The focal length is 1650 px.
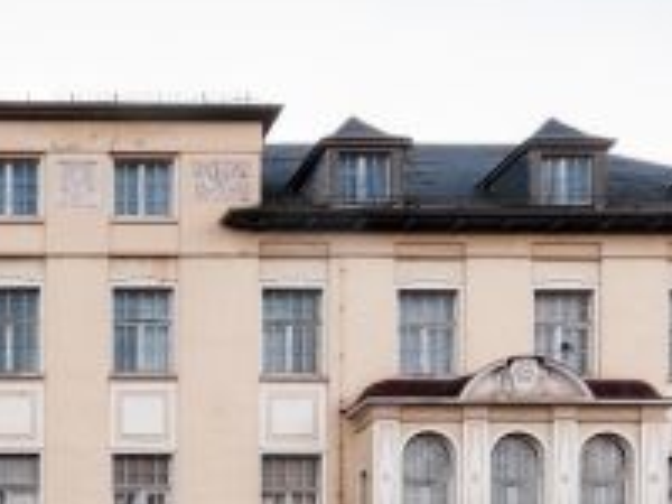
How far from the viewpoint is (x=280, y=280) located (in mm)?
28218

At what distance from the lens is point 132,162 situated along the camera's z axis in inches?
1094

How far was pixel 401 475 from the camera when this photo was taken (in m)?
27.4

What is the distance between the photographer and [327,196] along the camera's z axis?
28.8 metres

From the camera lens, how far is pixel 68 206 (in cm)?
2739

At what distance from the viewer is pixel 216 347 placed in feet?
91.3

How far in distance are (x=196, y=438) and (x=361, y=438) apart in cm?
261

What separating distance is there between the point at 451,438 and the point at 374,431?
119 centimetres

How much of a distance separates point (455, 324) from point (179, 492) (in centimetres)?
541

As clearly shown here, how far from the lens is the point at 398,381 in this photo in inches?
1103

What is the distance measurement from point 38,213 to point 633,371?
10131 millimetres

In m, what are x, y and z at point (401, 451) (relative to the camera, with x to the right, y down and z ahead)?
(0.92, 3.16, 27.37)

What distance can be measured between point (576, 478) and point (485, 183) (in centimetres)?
563

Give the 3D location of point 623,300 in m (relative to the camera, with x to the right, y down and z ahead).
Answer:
(4.50, 0.81, 29.74)

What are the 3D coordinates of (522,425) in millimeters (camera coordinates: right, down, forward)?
(2730, 2708, 27595)

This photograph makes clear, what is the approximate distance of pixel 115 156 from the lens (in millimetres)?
27596

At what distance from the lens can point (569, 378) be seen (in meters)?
27.9

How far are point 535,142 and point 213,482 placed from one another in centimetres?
796
